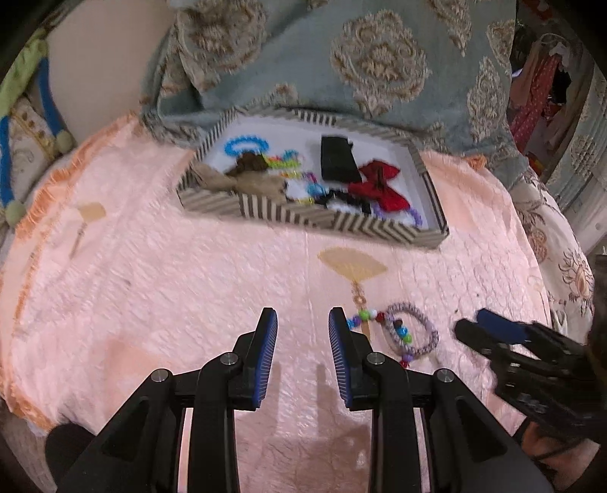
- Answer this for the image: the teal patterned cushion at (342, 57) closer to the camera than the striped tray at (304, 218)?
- no
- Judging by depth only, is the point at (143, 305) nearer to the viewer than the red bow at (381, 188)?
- yes
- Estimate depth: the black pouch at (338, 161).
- 30.3cm
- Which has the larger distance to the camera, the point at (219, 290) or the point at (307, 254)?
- the point at (307, 254)
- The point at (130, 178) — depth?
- 27.6cm
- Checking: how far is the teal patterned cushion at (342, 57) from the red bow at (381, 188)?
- 27.3cm
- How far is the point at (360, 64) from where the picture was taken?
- 31.9cm
